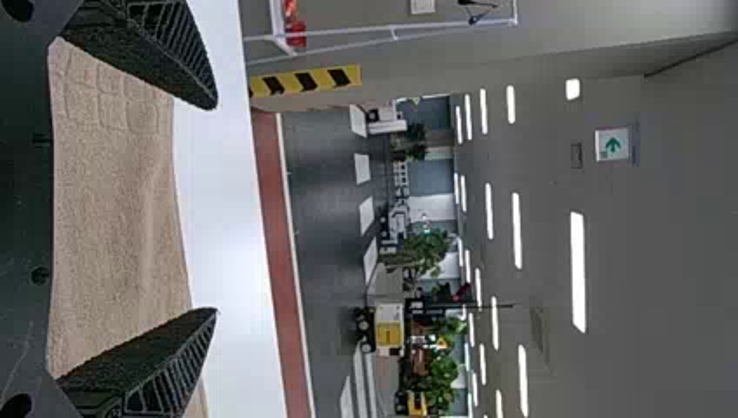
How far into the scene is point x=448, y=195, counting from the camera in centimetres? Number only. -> 902
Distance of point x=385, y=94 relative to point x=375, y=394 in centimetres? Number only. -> 572
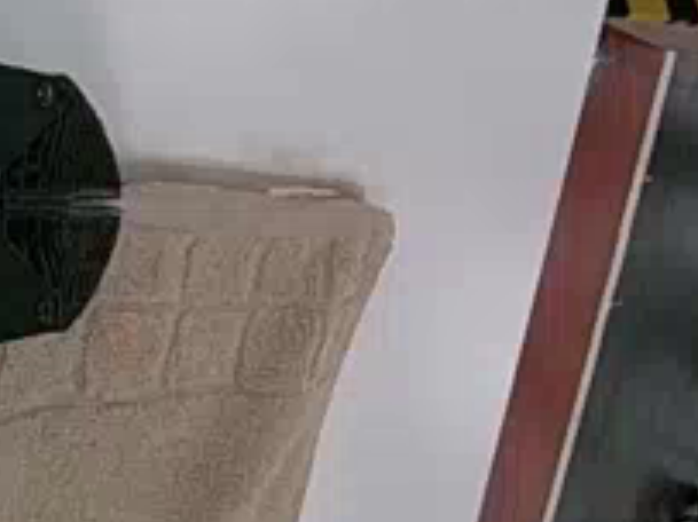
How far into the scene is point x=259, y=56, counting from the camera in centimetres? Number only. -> 24
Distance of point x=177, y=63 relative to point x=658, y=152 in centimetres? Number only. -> 298
